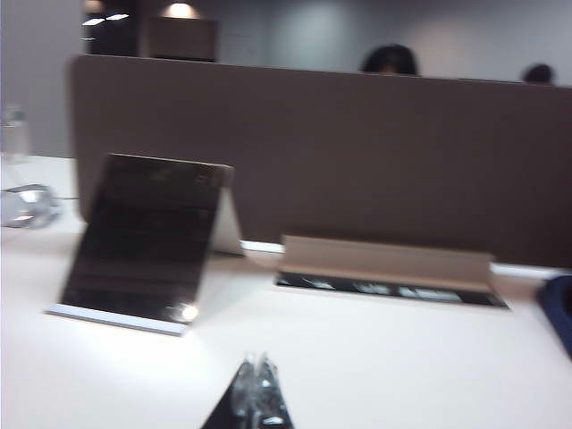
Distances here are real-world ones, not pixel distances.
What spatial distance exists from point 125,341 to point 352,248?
0.398m

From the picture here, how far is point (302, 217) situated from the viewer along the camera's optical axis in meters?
0.746

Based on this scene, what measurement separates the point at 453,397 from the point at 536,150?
43.4cm

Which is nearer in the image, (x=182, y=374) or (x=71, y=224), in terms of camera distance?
(x=182, y=374)

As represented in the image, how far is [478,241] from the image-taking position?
0.721 metres

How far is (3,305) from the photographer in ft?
1.863

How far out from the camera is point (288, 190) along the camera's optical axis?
732 mm

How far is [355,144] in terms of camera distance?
69.1 centimetres

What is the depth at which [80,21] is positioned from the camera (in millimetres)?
2317

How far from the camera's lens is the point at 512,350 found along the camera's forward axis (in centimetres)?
51.9

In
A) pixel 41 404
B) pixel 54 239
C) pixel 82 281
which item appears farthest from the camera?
pixel 54 239

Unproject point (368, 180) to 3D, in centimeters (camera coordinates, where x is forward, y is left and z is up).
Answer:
(70.8, -13.5, 5.6)

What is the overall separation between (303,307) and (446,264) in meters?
0.282

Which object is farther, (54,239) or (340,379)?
(54,239)

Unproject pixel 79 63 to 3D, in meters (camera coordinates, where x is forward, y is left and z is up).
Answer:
(0.706, 0.367, 0.260)

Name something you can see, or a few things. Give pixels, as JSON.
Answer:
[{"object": "mirror", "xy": [144, 238]}]

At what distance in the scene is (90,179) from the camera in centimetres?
77.1

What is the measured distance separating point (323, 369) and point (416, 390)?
0.335ft
